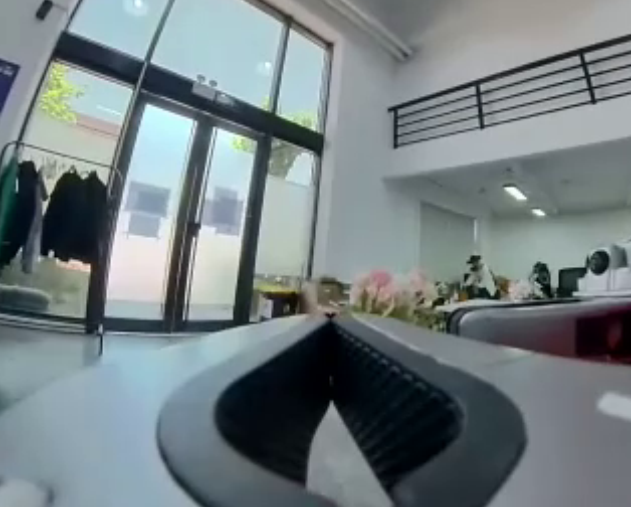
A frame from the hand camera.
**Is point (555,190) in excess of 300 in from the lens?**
no

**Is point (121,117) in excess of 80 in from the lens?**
yes

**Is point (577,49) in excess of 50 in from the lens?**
yes

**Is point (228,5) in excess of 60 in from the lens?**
yes

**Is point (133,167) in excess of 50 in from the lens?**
yes

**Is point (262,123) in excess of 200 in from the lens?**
no

